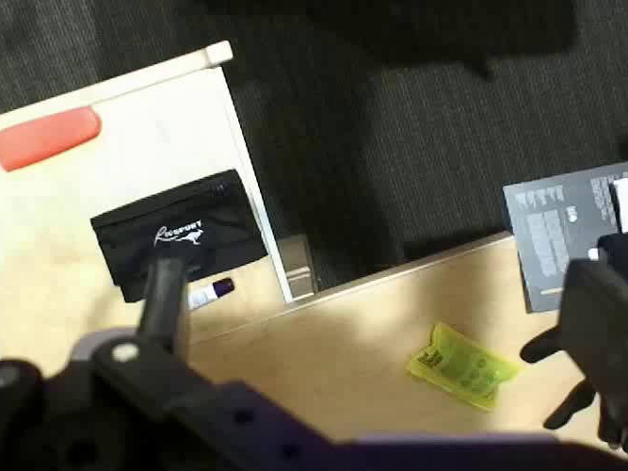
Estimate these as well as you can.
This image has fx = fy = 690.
Operator: Quick one: depth of the spot at x=165, y=405?
(A) 0.5 m
(B) 0.1 m
(C) 0.3 m
(D) 0.2 m
Robot: (B)
Operator: Estimate the camera's range to the spot at x=584, y=99.
(A) 1.5 m
(B) 3.2 m
(C) 0.7 m
Robot: (A)
Operator: Find the depth of the spot at x=214, y=195.
(A) 2.2 m
(B) 1.3 m
(C) 0.7 m
(D) 3.8 m
Robot: (C)
Operator: Please tell me the depth of the spot at x=62, y=71 as seen from the camera.
(A) 1.4 m
(B) 0.8 m
Robot: (A)
Operator: how far away is the spot at x=152, y=37 from the camera in this shot
(A) 2.6 m
(B) 1.4 m
Robot: (B)
Operator: Estimate the distance between the camera and the spot at x=320, y=225.
(A) 6.4 m
(B) 3.1 m
(C) 1.5 m
(D) 13.2 m
Robot: (C)
Operator: Checking: how far is the spot at x=584, y=99 from the spot at x=62, y=71?
(A) 0.3 m
(B) 0.6 m
(C) 0.2 m
(D) 1.1 m
Robot: (D)
